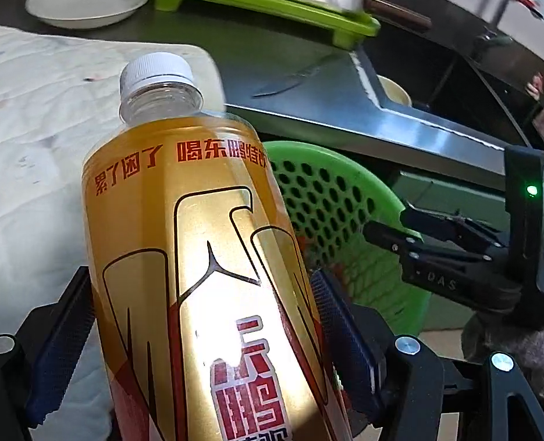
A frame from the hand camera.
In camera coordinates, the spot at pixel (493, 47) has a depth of 0.688 meters.
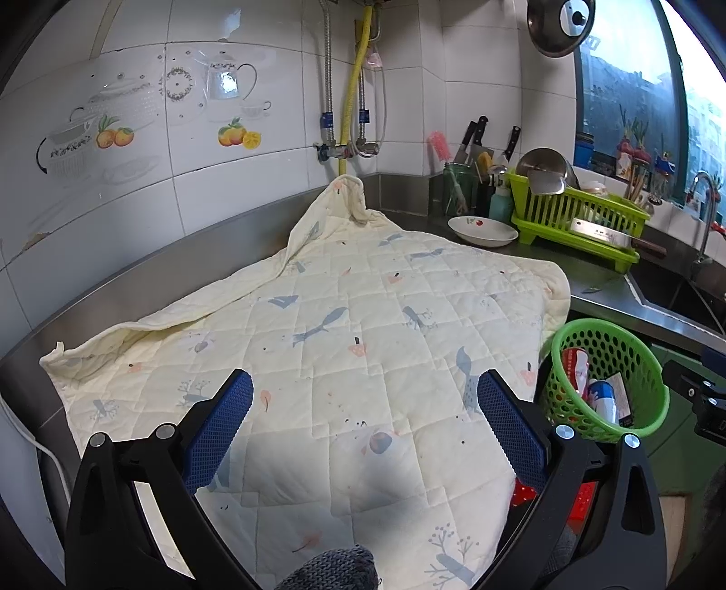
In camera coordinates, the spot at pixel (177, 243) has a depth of 0.379 meters.
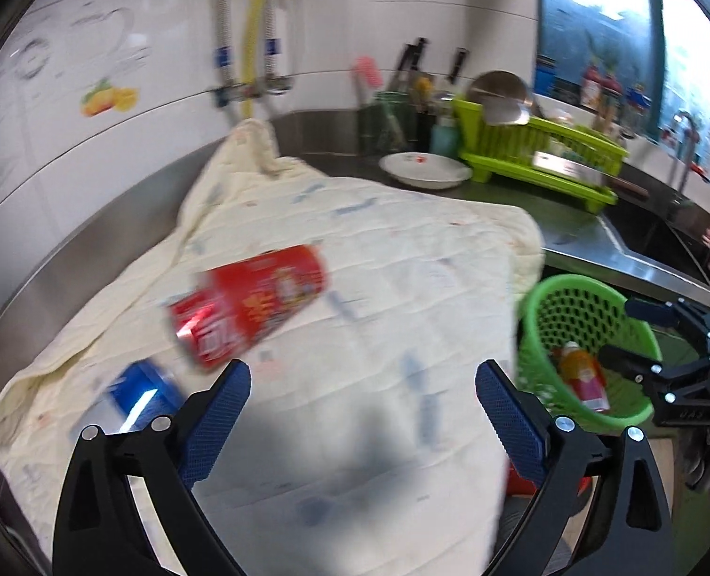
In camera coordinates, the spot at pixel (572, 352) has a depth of 0.395 meters.
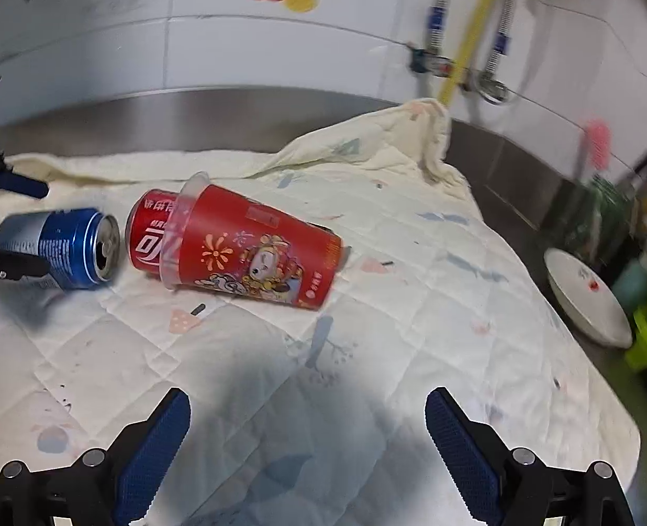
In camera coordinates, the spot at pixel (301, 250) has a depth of 0.210 meters.
